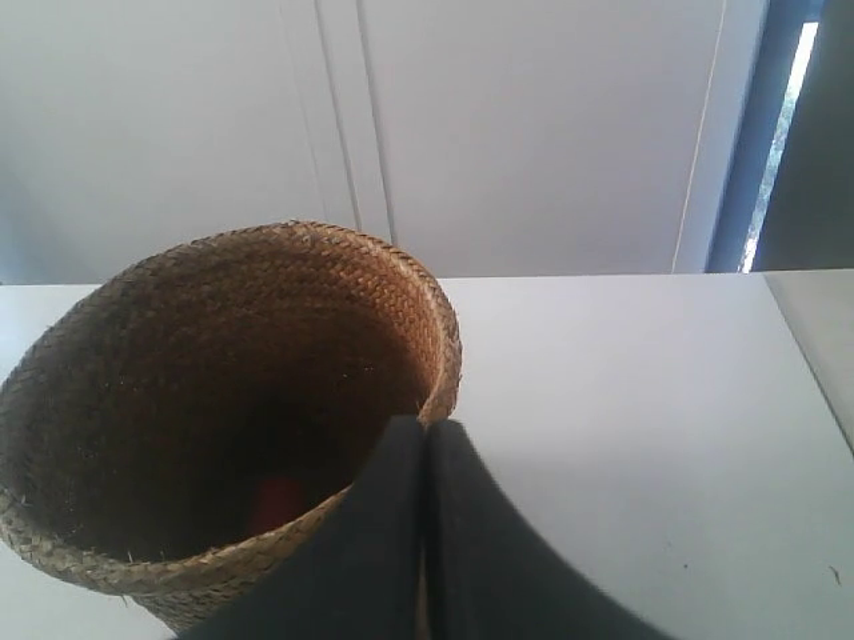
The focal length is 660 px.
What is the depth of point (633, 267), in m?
1.261
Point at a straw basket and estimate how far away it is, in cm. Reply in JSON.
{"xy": [250, 352], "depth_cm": 51.5}
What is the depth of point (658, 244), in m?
1.224
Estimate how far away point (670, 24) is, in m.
0.965
